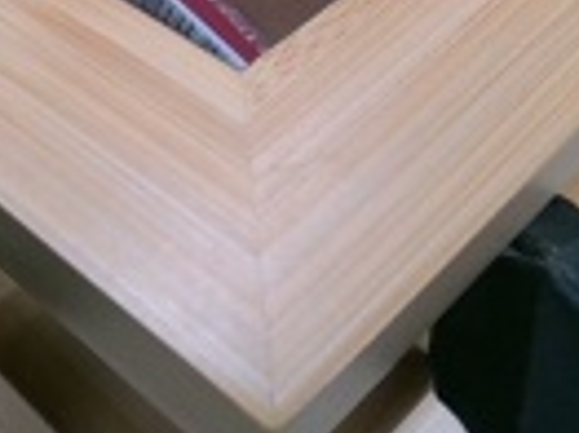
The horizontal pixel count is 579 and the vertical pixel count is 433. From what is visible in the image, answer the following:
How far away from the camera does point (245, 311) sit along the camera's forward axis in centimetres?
7.5

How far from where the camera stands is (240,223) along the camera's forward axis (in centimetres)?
7.9

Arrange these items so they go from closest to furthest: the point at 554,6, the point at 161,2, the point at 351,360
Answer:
the point at 351,360
the point at 554,6
the point at 161,2

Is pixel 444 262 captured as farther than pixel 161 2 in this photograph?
No

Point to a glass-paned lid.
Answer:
(161, 117)

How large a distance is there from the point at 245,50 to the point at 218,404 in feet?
0.27

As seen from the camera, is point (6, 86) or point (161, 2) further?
point (161, 2)

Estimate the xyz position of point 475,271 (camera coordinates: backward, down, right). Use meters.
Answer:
(-0.088, 0.005, 0.016)

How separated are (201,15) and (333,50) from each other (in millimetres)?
61

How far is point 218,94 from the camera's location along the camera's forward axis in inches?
3.39

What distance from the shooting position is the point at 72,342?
9.4cm

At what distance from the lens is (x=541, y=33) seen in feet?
0.31

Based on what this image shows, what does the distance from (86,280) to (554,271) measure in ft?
0.13

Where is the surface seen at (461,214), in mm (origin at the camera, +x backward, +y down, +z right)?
(-83, 0, 14)

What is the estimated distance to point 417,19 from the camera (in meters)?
0.09

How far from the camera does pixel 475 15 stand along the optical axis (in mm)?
94

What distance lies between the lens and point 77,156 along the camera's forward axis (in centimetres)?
8.1

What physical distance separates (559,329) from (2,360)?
0.169 ft
